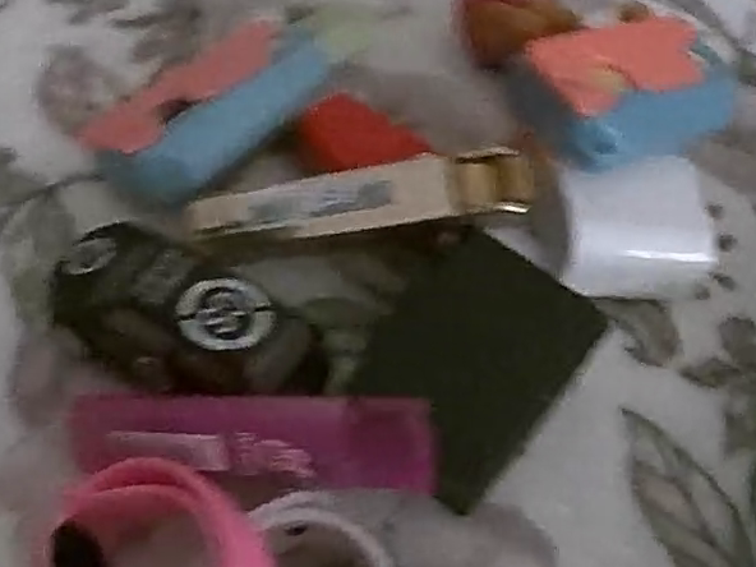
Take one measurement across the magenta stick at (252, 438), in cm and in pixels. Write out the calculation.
True size ≈ 1.6 cm
Endpoints: (250, 476), (255, 398)
Size in the image = √((255 - 250)² + (476 - 398)²) = 78 px
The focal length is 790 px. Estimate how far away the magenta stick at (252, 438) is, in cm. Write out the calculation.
Depth = focal length · true size / size in the image = 790 · 1.6 / 78 = 16.2 cm
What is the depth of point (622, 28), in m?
0.192
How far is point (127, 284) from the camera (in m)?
0.172
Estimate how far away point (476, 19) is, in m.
0.222
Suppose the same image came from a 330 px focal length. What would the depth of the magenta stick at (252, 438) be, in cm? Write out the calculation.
Depth = focal length · true size / size in the image = 330 · 1.6 / 78 = 6.8 cm
